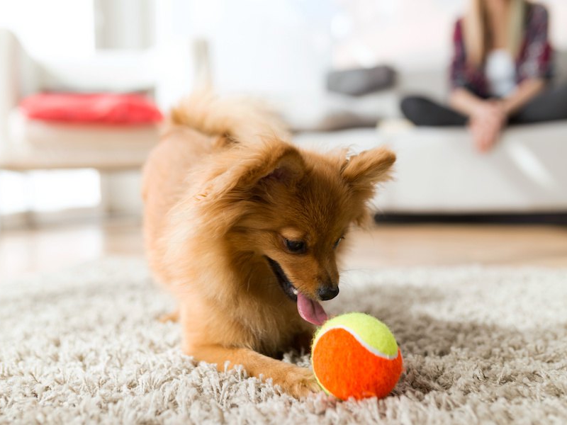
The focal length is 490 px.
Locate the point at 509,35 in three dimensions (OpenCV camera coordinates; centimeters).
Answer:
(179, -140, 394)

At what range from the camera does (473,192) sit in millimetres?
3872

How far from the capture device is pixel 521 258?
2.73m

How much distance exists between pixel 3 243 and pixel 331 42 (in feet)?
15.0

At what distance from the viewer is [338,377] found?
1003 millimetres

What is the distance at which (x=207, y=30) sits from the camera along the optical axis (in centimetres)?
699

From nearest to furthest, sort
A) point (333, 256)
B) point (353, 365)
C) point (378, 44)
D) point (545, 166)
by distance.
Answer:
point (353, 365) < point (333, 256) < point (545, 166) < point (378, 44)

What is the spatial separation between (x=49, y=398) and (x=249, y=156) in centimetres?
67

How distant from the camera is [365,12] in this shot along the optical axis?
6126mm

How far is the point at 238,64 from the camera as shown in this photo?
6.97 metres

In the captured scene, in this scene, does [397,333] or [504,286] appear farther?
[504,286]

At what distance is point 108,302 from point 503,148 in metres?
3.08

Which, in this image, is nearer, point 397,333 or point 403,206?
point 397,333

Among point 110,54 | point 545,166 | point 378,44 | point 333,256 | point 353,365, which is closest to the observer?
point 353,365

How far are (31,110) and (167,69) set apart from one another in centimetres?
124

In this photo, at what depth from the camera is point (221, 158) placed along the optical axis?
3.89ft

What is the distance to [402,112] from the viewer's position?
4227mm

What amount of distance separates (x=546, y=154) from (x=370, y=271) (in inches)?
83.0

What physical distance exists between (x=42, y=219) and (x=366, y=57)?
420 centimetres

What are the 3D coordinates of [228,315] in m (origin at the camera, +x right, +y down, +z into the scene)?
(-0.15, 0.27, 1.30)

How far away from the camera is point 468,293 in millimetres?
1970

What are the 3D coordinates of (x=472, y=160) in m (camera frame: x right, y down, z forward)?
(1.45, -0.40, 3.81)

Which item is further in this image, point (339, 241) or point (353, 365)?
point (339, 241)
